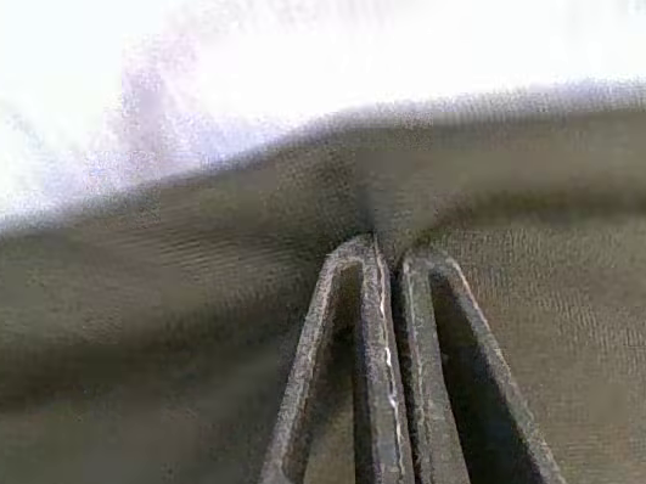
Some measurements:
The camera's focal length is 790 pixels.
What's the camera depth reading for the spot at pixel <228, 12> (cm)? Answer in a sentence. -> It's 14.5 cm away.
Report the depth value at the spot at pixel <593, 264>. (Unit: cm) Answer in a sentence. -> Its depth is about 15.9 cm.
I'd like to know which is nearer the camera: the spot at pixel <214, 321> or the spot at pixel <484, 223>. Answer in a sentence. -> The spot at pixel <214, 321> is the nearer one.
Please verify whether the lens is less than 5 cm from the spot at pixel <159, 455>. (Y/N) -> N.
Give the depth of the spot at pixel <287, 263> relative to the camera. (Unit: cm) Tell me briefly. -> 13.3 cm, roughly.
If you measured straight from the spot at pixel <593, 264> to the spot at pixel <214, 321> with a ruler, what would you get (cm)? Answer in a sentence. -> They're about 8.0 cm apart.
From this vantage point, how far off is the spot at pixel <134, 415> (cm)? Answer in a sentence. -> Its depth is about 12.5 cm.
